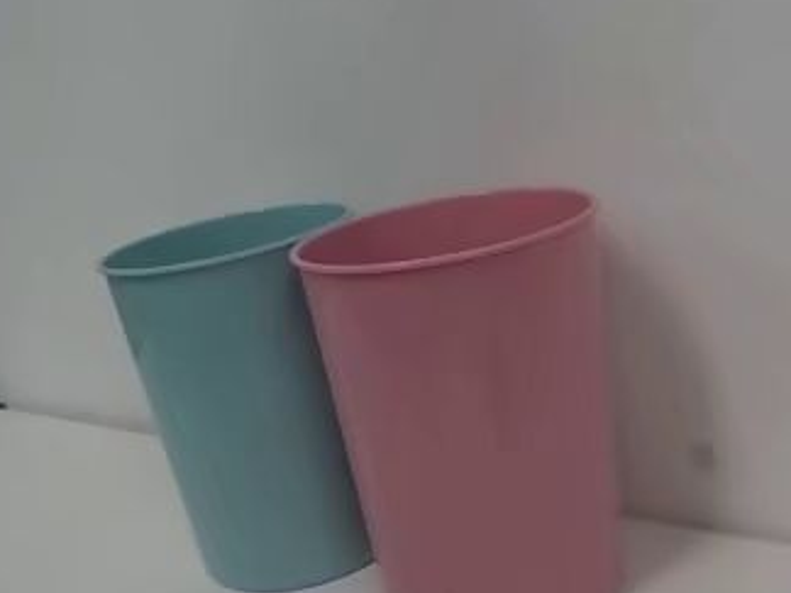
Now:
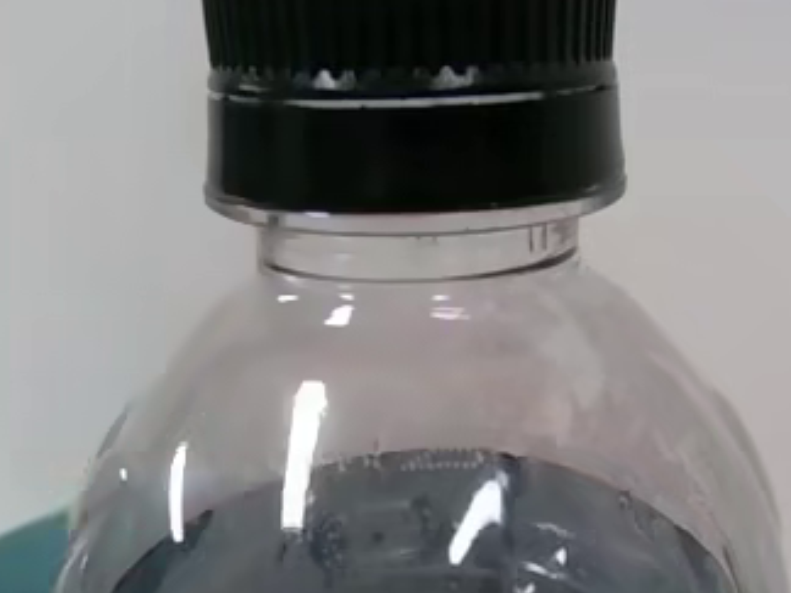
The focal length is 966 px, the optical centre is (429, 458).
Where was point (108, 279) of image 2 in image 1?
[268, 28]
